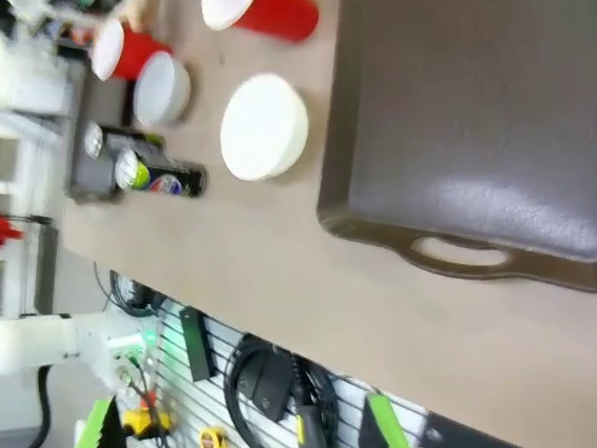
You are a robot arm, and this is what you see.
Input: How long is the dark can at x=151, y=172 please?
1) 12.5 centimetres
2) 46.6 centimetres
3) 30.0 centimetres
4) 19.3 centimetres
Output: 1
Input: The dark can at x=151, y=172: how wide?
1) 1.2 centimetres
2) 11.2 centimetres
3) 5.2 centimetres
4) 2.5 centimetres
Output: 3
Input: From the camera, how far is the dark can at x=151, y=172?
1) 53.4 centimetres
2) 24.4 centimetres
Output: 1
